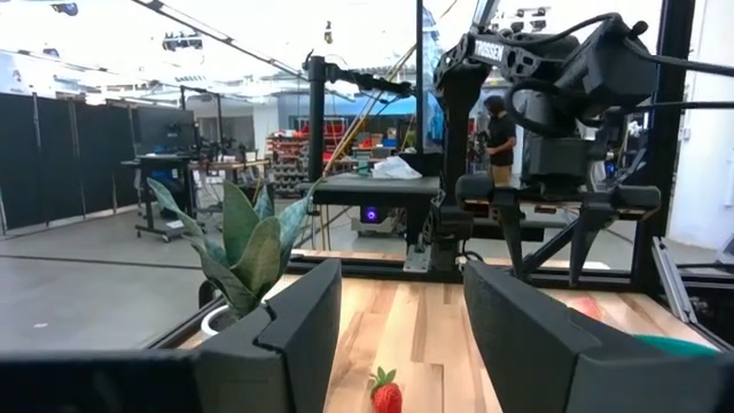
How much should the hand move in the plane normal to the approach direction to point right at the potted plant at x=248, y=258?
11.8 centimetres to the left, 9.6 centimetres down
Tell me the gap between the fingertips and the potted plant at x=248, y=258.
24.5 centimetres
